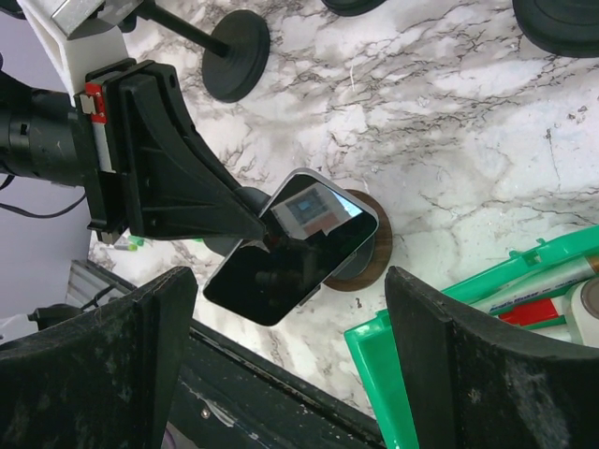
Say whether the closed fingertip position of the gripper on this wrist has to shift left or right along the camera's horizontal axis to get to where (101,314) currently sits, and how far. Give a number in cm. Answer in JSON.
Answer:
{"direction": "left", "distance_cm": 4.6}

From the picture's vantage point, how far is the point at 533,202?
0.832 ft

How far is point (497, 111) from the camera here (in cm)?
27.2

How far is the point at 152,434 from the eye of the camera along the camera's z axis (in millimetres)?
106

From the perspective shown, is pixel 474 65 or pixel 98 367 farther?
pixel 474 65

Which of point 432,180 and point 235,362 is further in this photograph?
point 235,362

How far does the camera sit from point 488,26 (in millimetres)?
280

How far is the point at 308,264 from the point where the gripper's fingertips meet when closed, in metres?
0.120

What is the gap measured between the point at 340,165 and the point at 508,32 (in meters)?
0.169

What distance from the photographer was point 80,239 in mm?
741

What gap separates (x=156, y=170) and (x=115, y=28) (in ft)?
0.261

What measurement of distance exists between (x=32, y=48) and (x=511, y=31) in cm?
73.9

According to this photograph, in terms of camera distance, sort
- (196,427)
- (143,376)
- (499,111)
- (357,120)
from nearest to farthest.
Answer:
(143,376)
(499,111)
(357,120)
(196,427)

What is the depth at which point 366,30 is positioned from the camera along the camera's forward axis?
0.348 m

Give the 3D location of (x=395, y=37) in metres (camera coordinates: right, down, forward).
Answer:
(0.084, -0.171, 0.329)

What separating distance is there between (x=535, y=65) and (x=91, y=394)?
317mm

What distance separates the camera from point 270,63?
1.396 feet

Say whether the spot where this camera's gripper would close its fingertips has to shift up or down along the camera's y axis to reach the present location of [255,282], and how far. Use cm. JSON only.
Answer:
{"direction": "down", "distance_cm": 2.2}

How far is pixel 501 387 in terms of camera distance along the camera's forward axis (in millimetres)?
62

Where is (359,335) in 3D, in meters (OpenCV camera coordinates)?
(0.037, 0.071, 0.239)

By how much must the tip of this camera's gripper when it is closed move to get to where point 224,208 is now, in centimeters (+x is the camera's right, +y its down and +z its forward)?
(-4.4, -3.2, 8.3)

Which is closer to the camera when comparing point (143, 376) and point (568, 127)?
point (143, 376)

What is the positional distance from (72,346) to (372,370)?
0.200 m

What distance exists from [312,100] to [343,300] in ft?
0.681

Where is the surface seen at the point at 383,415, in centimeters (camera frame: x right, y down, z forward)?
(5.0, 11.7, 22.6)

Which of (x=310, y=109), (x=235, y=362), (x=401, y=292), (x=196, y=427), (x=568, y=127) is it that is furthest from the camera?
(x=196, y=427)

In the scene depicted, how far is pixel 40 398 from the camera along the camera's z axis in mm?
62
